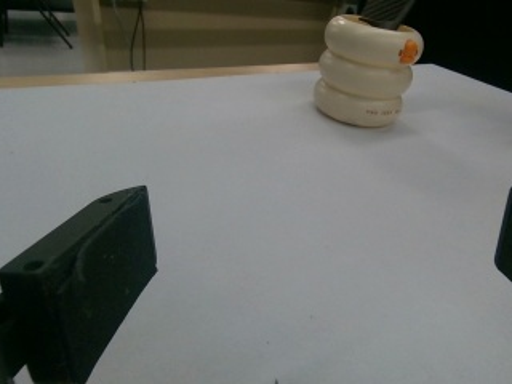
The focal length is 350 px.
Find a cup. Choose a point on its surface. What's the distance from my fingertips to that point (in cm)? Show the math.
Where the fingertips would meet: pixel (319, 211), depth ≈ 11.2 cm
Cup: pixel (365, 69), depth ≈ 34.2 cm
Ahead = object depth − fingertip depth = 34.2 − 11.2 = 23.0 cm
Right of the fingertips ≈ 6.8 cm
Down from the fingertips ≈ -12.7 cm
Straight-line distance = √(ahead² + right² + down²) = √(23.0² + 6.8² + (-12.7)²) = 27.1 cm
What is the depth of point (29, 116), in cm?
29.1
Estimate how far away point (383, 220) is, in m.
0.243
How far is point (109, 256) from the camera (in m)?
0.075
